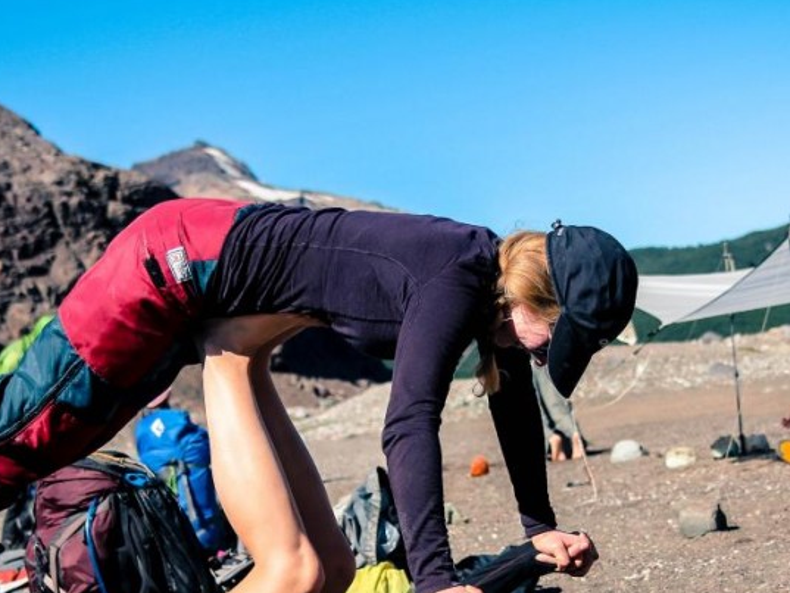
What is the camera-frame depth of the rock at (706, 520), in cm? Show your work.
Edge pixels: (677, 525), (725, 513)
Physical size across the line of sight ≈ 32.7 cm
Size in pixels = sqrt((725 - 677)^2 + (525 - 513)^2) = 49 px
Focal length ≈ 1160 px
Distance from the camera = focal length * physical size / size in pixels = 1160 * 32.7 / 49 = 774.1 cm
